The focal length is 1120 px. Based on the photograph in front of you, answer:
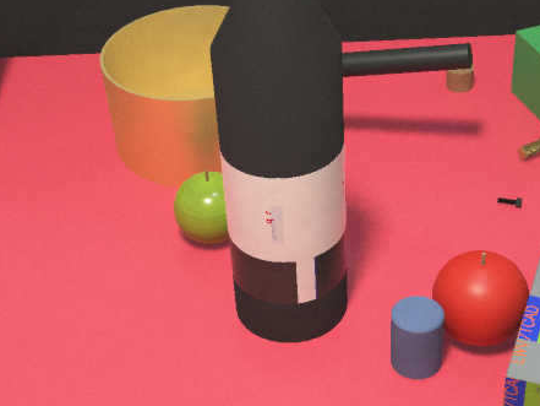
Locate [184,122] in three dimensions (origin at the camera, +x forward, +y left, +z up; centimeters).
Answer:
(96.7, 7.4, 7.0)

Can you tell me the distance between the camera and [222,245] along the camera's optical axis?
0.947 meters

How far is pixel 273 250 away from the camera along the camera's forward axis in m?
0.797

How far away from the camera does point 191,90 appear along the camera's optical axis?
1.137m

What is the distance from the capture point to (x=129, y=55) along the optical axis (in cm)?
107.6

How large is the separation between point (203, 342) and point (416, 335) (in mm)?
169

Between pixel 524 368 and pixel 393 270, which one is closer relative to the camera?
pixel 524 368

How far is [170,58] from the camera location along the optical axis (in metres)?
1.110

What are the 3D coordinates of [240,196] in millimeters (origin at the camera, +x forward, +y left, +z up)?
(781, 20, 4)

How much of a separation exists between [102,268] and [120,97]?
0.154 meters

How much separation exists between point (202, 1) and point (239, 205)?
2.170 feet

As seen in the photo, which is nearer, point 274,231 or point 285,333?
point 274,231

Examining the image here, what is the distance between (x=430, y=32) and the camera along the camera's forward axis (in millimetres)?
1421

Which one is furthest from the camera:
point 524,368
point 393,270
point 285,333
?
point 393,270

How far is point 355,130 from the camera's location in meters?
1.070

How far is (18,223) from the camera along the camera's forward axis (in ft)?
3.236

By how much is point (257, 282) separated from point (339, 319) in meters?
0.081

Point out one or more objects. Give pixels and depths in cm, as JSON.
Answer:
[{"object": "cylinder", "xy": [459, 80], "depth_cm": 110.4}, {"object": "bottle", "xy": [282, 147], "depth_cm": 74.2}]
